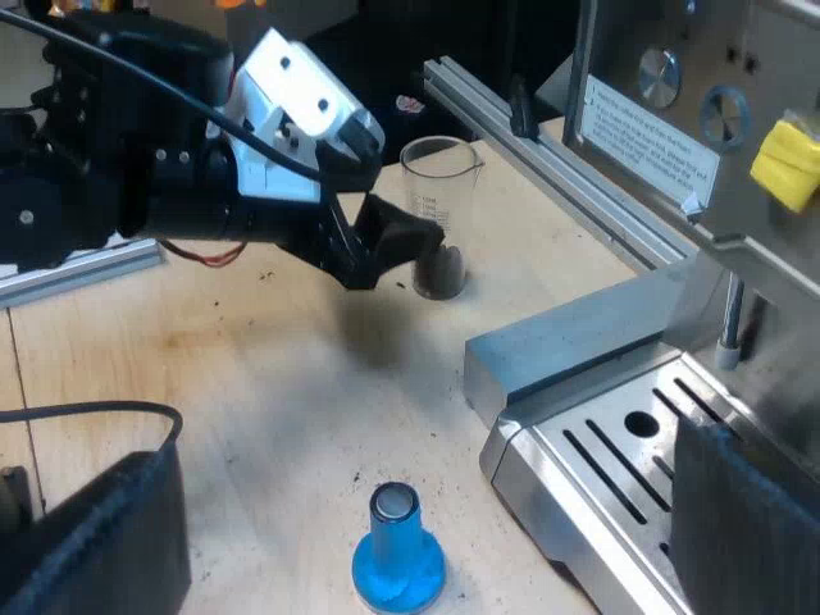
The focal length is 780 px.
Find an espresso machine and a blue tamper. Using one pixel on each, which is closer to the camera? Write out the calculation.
Espresso machine: at (692, 115), depth ≈ 25.8 cm
Blue tamper: at (397, 551), depth ≈ 38.8 cm
Comparison: 25.8 < 38.8
Closer: espresso machine
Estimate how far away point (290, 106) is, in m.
0.387
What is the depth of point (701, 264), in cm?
43.9
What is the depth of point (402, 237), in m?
0.471
